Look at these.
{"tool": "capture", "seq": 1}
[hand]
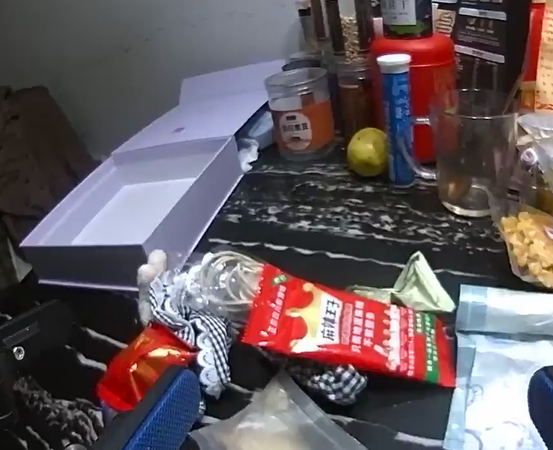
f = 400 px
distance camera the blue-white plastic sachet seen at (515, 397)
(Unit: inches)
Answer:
Its depth is about 7.8in.
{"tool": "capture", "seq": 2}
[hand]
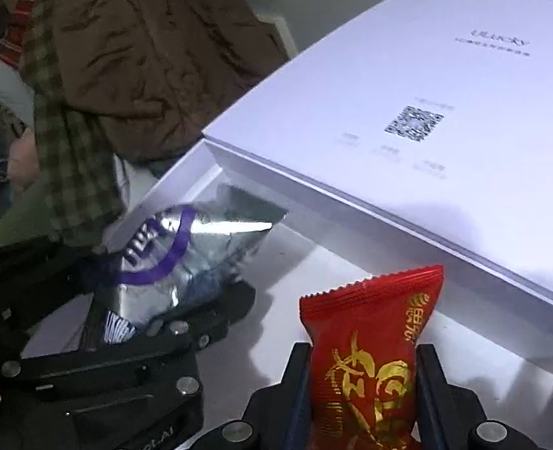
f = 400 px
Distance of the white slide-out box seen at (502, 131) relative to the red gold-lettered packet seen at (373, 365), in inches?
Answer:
They're about 4.1in apart.
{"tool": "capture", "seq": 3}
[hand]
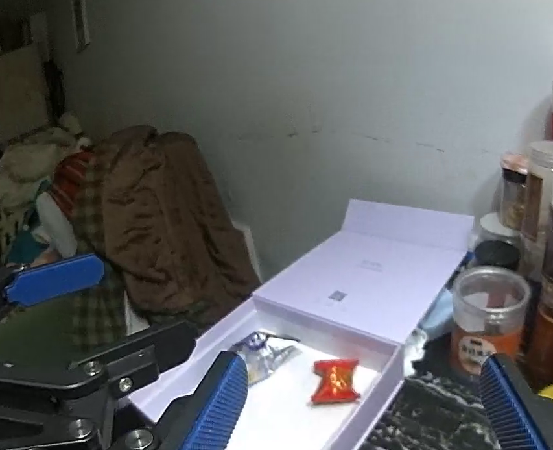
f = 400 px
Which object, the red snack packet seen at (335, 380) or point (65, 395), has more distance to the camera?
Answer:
The red snack packet seen at (335, 380) is more distant.
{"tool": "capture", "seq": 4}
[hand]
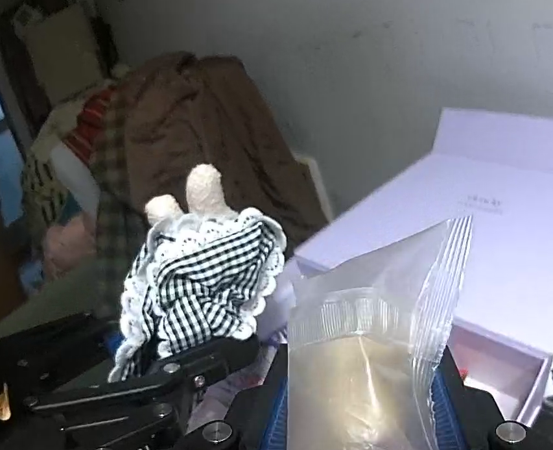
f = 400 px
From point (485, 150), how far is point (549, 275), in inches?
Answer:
Just about 8.1in.
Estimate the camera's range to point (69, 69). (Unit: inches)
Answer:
Around 98.1in.
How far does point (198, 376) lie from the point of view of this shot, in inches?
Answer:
Somewhere near 6.0in.
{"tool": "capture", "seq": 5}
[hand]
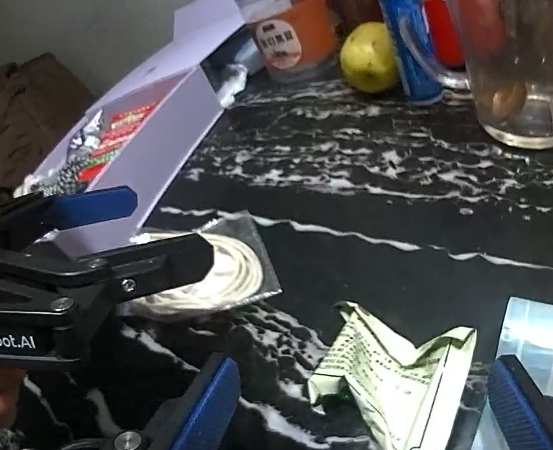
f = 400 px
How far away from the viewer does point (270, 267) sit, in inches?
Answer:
8.6in or so.
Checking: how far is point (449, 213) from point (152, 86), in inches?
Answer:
I'd say 13.9in.
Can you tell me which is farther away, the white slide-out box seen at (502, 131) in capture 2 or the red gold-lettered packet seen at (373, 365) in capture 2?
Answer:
I'd go with the white slide-out box.
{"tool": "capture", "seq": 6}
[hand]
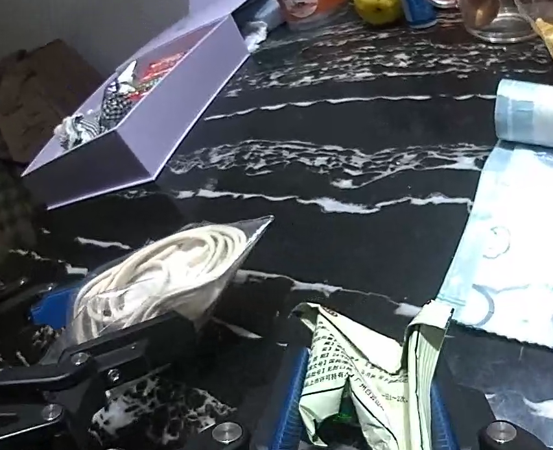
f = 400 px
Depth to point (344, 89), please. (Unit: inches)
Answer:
Around 11.5in.
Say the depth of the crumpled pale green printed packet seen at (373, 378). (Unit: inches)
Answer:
The camera is 3.9in from the crumpled pale green printed packet seen at (373, 378).
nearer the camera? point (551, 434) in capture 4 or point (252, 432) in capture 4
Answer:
Pretty sure it's point (252, 432) in capture 4.
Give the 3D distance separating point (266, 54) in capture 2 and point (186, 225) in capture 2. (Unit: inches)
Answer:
Roughly 24.4in in a straight line.
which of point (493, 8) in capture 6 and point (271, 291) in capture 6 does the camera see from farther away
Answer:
Point (493, 8) in capture 6.
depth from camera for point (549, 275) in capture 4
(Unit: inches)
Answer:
It's 8.6in away.
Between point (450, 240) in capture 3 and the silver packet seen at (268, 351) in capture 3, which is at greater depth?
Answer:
Farther: point (450, 240) in capture 3
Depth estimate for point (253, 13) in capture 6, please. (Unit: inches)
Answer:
19.5in, roughly.
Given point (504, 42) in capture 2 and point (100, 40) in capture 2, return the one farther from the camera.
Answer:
I'd go with point (100, 40) in capture 2.
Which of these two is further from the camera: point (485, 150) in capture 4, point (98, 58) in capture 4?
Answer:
It's point (98, 58) in capture 4.
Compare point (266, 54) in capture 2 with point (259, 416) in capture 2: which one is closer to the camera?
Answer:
I'd say point (259, 416) in capture 2.
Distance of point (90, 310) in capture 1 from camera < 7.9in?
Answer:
no
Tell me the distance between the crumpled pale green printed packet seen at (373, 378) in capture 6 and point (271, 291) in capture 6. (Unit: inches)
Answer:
About 3.7in, straight-line.
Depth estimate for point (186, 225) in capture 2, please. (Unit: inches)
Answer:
6.2in, roughly.
